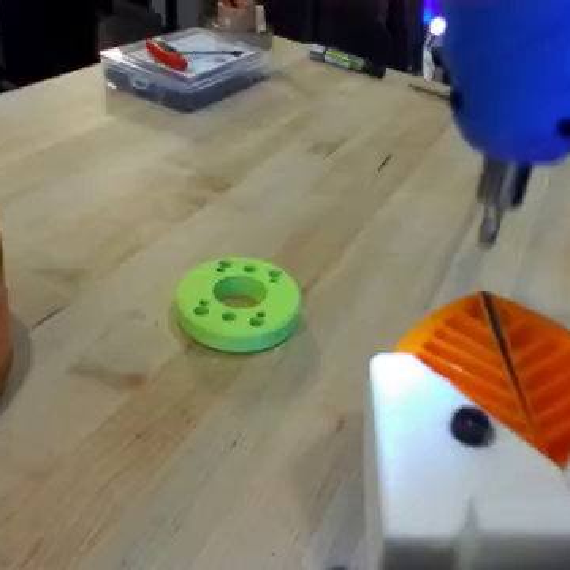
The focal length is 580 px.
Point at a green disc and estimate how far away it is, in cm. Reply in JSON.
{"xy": [238, 301], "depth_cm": 43.0}
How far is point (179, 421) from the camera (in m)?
0.340
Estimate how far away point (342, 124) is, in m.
0.734
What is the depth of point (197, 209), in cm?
52.5
